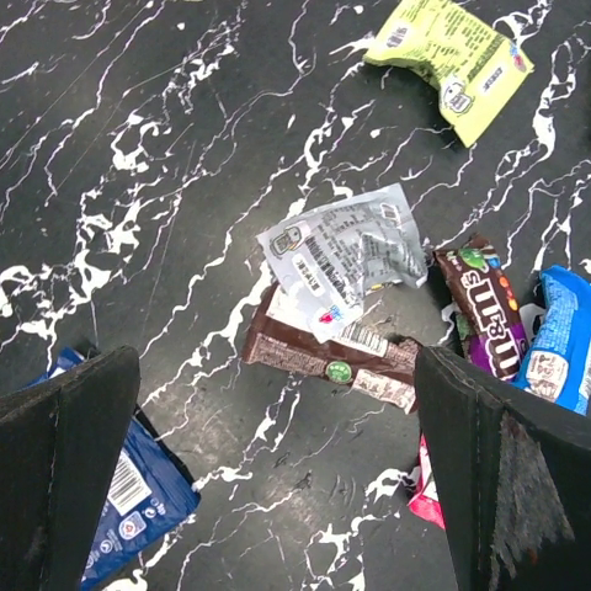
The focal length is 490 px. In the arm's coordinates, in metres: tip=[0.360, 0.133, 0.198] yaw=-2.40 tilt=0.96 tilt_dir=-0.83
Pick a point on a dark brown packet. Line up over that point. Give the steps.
Dark brown packet: pixel (479, 286)
Going straight down, the gripper lands at: (283, 346)
Offset right in the picture: about 0.124 m
Offset up in the picture: about 0.037 m
Picture right, in the arm's axes = (cos(yaw), sin(yaw)) = (cos(-2.40), sin(-2.40)) = (-0.737, -0.675)
Picture up, in the arm's axes = (-sin(yaw), cos(yaw)) = (0.675, -0.737)
Move = offset right * picture right + offset up * picture up = 0.124 * (-0.737, -0.675) + 0.037 * (0.675, -0.737) = (-0.066, -0.111) m
Target = tip + move = (0.360, 0.133) + (-0.066, -0.111) = (0.294, 0.022) m
Length of the move = sqrt((-0.066)^2 + (-0.111)^2) = 0.129 m
Lined up to begin with (within 0.02 m)? 0.129 >= 0.02, so no
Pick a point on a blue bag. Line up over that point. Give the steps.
Blue bag: pixel (562, 360)
Going straight down, the gripper lands at: (283, 346)
Offset right in the picture: about 0.164 m
Offset up in the picture: about -0.008 m
Picture right, in the arm's axes = (cos(yaw), sin(yaw)) = (cos(-2.40), sin(-2.40)) = (-0.737, -0.675)
Picture up, in the arm's axes = (-sin(yaw), cos(yaw)) = (0.675, -0.737)
Move = offset right * picture right + offset up * picture up = 0.164 * (-0.737, -0.675) + (-0.008) * (0.675, -0.737) = (-0.126, -0.105) m
Target = tip + move = (0.360, 0.133) + (-0.126, -0.105) = (0.234, 0.028) m
Length of the move = sqrt((-0.126)^2 + (-0.105)^2) = 0.164 m
Lined up to begin with (within 0.02 m)? 0.164 >= 0.02, so no
